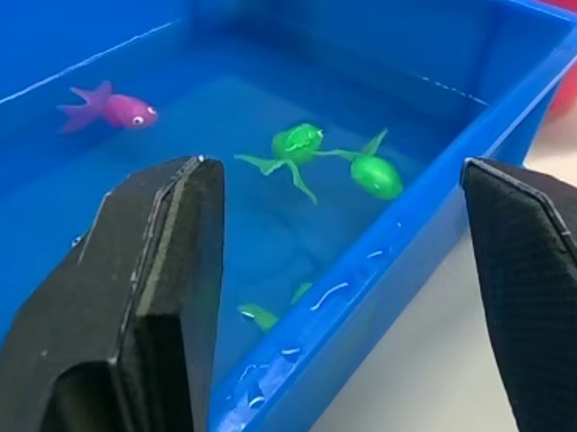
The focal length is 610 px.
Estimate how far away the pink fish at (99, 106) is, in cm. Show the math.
Physical size: about 3.6 cm
Edges: (60, 108), (145, 104)
Apparent size = sqrt((145 - 60)^2 + (108 - 104)^2) = 85 px
Distance from the camera = focal length * physical size / apparent size = 610 * 3.6 / 85 = 25.8 cm
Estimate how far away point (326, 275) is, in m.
0.14
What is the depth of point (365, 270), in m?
0.14
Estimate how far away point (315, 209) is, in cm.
23.0
